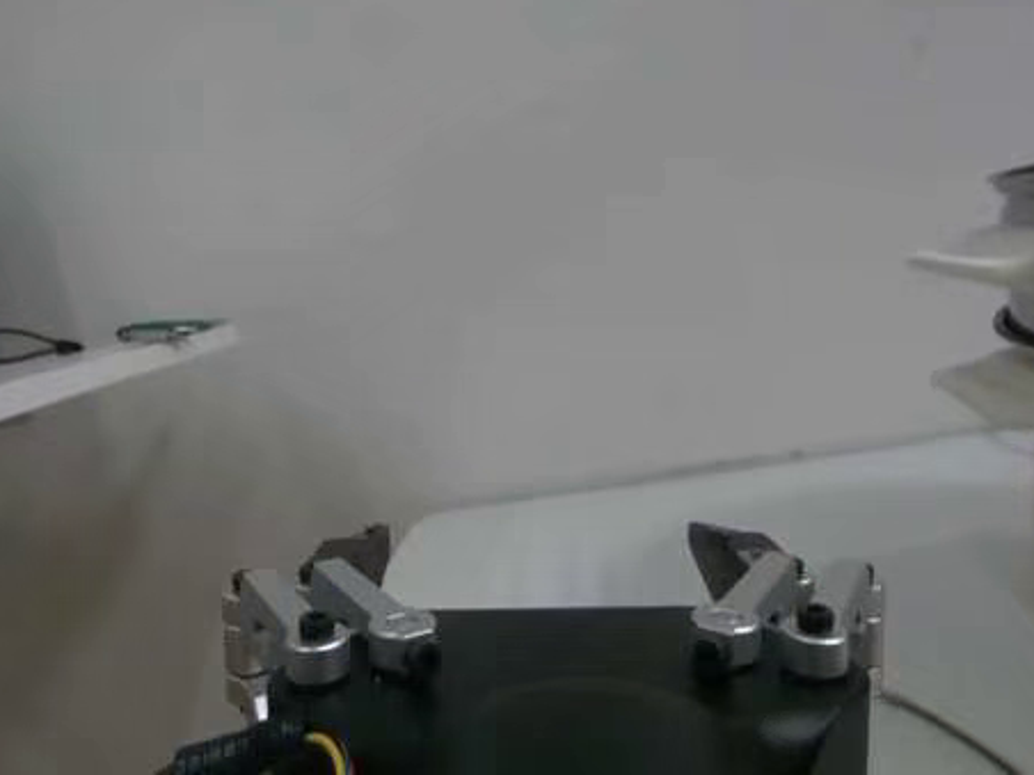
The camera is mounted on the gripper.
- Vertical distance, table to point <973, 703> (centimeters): 0
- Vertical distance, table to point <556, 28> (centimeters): 40
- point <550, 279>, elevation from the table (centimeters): 19
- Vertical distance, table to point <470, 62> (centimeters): 38
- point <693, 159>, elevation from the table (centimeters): 27
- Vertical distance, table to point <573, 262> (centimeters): 20
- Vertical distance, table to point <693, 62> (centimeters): 35
